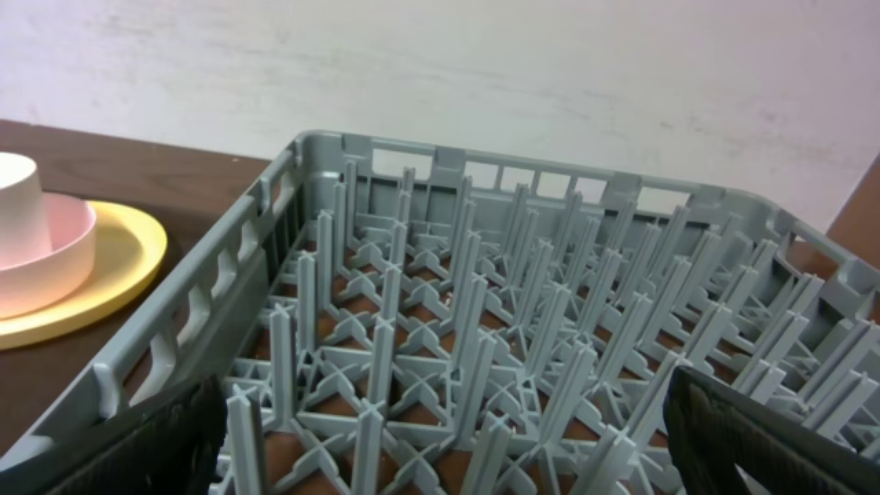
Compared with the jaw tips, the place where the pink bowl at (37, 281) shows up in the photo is higher.
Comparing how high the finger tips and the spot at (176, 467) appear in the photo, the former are higher.
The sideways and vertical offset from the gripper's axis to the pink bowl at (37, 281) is 26.6 centimetres to the left and 7.3 centimetres down.
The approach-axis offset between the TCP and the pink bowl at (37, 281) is 18.4 centimetres.
